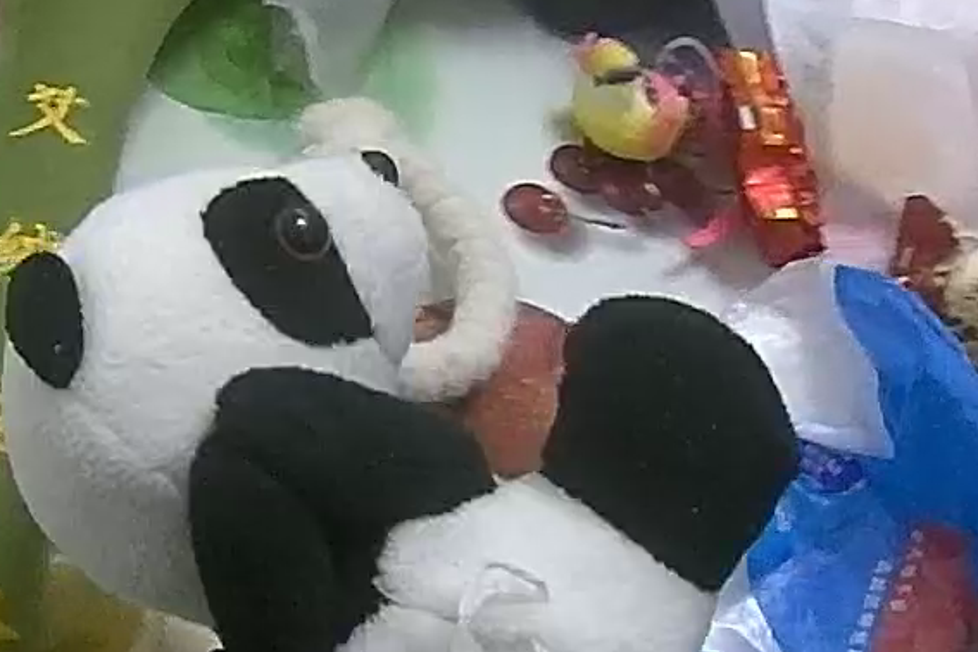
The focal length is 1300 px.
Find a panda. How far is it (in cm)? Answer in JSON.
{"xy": [475, 649], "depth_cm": 13.6}
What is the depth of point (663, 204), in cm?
36.2
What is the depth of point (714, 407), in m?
0.15
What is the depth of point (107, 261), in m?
0.14
